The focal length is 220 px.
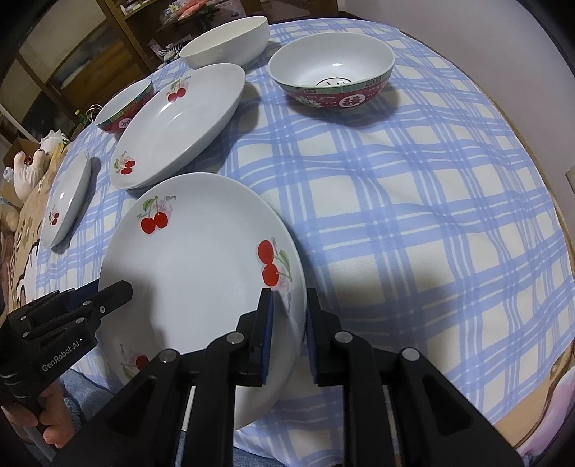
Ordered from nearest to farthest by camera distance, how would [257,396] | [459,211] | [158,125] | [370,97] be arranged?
1. [257,396]
2. [459,211]
3. [370,97]
4. [158,125]

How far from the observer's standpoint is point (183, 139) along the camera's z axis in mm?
199

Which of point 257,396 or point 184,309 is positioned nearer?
point 257,396

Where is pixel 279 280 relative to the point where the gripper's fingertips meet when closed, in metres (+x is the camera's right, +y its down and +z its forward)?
(-0.005, -0.013, -0.006)

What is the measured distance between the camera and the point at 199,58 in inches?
7.58

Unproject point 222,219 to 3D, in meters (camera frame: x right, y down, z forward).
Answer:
(-0.044, -0.013, 0.150)

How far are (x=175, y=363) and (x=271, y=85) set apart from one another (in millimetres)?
256

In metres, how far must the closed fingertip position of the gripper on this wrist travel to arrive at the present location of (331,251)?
0.038

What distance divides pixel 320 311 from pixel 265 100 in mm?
204

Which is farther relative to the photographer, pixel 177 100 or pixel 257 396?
pixel 177 100

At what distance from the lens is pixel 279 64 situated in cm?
16.5

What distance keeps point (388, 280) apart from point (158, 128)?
0.978 ft

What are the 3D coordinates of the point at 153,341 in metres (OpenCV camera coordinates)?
(-0.109, 0.084, 0.142)

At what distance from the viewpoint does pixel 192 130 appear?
7.82 inches

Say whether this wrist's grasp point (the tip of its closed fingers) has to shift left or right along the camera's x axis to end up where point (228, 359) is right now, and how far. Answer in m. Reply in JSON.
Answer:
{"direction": "left", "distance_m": 0.021}

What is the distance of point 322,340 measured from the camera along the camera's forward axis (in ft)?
0.255

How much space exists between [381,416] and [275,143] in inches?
7.23

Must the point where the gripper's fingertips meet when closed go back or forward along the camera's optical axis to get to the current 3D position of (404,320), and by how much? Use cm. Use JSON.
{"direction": "back", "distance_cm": 2.0}

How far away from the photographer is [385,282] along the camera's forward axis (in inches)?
4.64

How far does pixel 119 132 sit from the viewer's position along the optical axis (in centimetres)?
23.4

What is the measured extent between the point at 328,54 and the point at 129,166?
0.848 ft

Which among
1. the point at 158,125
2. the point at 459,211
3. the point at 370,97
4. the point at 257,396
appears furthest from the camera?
the point at 158,125

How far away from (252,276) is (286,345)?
5.0cm

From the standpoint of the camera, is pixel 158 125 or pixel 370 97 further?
pixel 158 125

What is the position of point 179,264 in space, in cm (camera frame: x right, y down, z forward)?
(-8.4, 2.1, 15.8)

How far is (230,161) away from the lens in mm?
173

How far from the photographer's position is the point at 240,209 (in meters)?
0.141
